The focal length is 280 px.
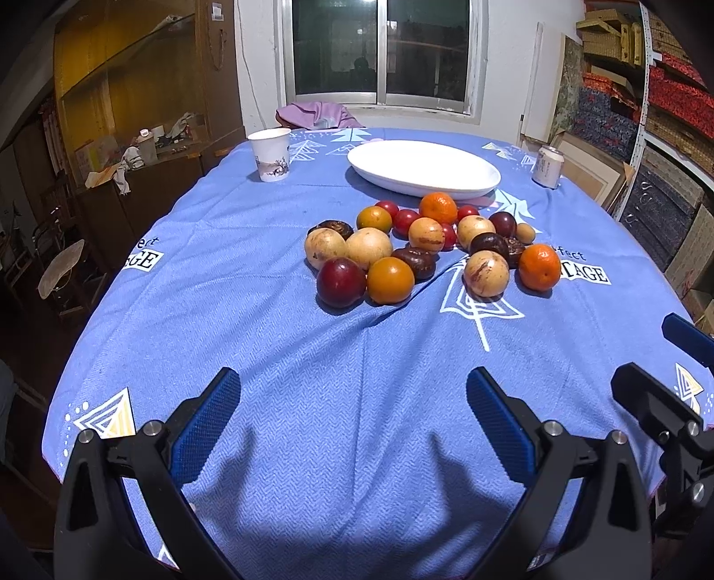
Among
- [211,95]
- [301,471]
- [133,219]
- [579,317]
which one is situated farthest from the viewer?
[133,219]

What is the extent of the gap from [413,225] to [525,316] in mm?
140

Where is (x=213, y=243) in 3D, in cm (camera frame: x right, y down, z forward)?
(-17.0, -5.6, 29.1)

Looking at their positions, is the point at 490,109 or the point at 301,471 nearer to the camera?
the point at 301,471

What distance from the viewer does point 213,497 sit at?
0.354 feet

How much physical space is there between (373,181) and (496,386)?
1.096 ft

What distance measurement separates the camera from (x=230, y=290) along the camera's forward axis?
236 mm

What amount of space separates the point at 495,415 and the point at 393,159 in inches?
19.40

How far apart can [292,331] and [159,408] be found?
12.2 centimetres

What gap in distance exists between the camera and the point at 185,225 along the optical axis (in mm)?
315

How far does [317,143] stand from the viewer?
603mm

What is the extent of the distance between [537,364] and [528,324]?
0.044 meters

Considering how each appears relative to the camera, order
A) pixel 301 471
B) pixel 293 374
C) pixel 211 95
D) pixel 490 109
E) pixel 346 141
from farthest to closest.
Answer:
pixel 490 109, pixel 211 95, pixel 346 141, pixel 293 374, pixel 301 471

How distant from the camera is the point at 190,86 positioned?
991mm

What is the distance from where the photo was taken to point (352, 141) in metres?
0.607

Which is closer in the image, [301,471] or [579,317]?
[301,471]

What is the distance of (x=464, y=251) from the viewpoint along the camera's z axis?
0.283 meters

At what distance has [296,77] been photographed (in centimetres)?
125.2

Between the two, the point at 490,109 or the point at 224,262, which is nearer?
the point at 224,262

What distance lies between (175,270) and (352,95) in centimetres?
156.4

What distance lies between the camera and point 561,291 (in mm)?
239

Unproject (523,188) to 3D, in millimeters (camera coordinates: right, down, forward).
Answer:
(333, -205, 451)

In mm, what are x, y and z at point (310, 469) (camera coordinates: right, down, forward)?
(-25, 100, 128)
